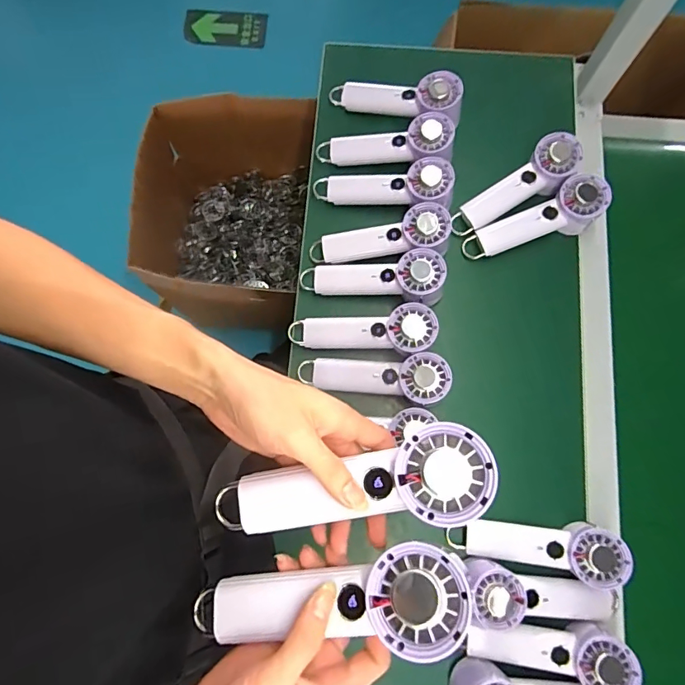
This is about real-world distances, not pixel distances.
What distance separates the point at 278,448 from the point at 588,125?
2.419 feet

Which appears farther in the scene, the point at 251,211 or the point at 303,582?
the point at 251,211

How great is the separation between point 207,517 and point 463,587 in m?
0.213

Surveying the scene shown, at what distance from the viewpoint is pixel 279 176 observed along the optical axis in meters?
1.393

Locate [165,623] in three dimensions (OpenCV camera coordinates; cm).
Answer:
(-12.4, 19.7, 32.5)

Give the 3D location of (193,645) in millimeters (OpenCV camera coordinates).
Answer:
(-121, 246, 376)

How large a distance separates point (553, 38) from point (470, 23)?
21.1 centimetres

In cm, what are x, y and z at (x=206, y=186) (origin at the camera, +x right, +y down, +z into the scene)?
(-41.2, -47.2, 140.8)

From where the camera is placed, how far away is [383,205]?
0.673 m

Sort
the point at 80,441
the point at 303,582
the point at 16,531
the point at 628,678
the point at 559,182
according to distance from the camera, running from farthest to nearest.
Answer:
the point at 559,182 → the point at 628,678 → the point at 303,582 → the point at 80,441 → the point at 16,531

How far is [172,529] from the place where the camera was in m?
0.330

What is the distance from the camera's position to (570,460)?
695 mm

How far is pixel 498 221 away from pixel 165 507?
0.565 m

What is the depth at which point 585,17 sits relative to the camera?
43.05 inches

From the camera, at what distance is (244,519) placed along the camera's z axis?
1.084 feet

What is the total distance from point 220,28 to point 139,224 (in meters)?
0.970

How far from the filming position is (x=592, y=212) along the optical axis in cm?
62.6

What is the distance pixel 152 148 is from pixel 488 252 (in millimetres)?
983

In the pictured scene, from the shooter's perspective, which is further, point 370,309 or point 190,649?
point 370,309

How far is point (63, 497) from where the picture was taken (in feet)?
0.798

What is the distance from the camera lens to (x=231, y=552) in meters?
0.406

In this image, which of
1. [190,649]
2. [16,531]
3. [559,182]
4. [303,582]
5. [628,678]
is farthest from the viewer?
[559,182]
